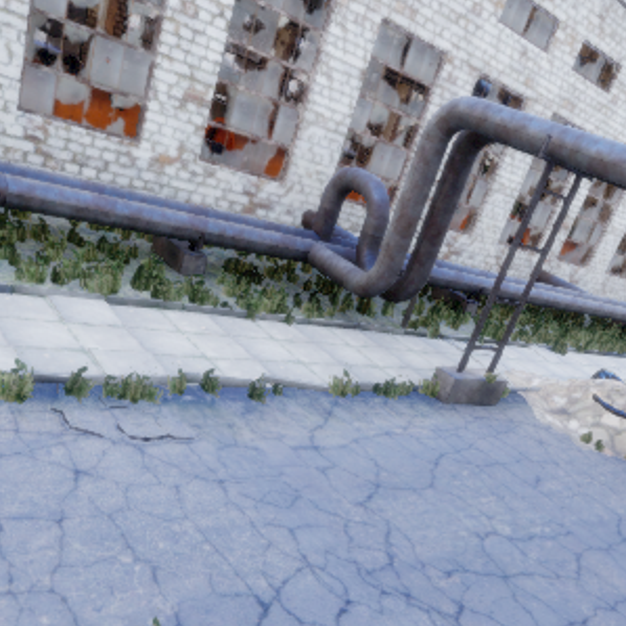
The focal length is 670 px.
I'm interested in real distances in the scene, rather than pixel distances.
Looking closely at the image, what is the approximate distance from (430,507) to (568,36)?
22.0 metres

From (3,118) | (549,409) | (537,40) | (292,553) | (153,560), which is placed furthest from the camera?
(537,40)

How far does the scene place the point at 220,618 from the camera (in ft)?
18.9

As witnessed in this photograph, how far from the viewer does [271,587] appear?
6.38m

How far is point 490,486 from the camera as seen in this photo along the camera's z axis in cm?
1017

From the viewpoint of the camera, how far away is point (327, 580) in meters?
6.73

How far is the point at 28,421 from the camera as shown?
316 inches

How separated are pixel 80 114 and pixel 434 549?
16.9 meters

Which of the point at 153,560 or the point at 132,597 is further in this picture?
the point at 153,560

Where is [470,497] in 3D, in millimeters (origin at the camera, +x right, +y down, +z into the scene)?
(2372, 2786, 9596)

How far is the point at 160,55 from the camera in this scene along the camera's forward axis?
18212 mm

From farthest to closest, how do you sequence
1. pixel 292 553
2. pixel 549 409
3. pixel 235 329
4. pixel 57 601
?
pixel 549 409, pixel 235 329, pixel 292 553, pixel 57 601

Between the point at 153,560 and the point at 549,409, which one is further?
the point at 549,409

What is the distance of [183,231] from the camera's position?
15182mm

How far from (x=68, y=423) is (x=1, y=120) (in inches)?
435

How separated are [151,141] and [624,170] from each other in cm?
1216

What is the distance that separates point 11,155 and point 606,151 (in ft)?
43.0

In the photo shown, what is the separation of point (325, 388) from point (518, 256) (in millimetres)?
19752

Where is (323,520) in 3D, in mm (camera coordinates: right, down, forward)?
(129, 2533, 7827)

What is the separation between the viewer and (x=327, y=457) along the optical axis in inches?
371

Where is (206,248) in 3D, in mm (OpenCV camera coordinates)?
(-2723, -1506, 18662)

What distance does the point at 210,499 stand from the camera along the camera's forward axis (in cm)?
757

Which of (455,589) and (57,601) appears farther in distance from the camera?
(455,589)
